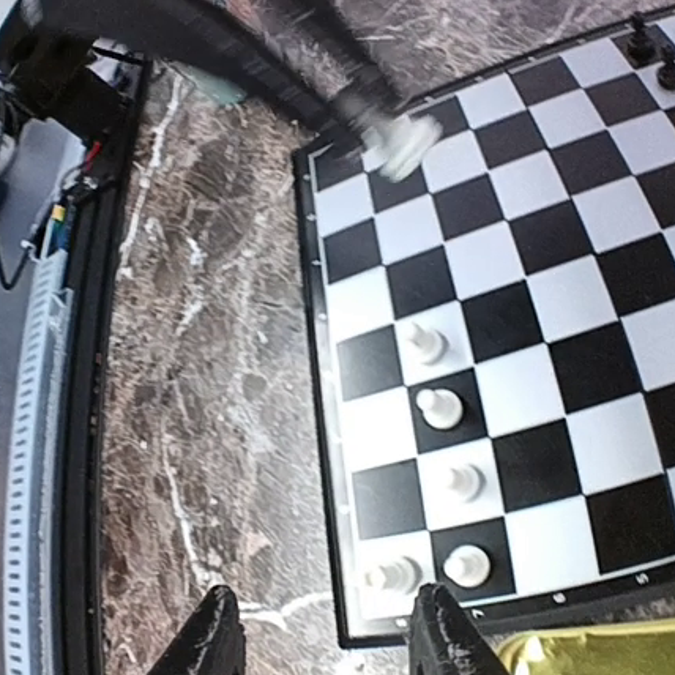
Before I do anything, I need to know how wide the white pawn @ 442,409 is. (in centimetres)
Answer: 1.7 centimetres
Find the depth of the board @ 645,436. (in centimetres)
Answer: 17.5 centimetres
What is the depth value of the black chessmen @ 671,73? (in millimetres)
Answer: 208 millimetres
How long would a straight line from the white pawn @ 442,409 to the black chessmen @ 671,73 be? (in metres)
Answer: 0.202 metres
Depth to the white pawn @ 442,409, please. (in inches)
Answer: 8.4 inches
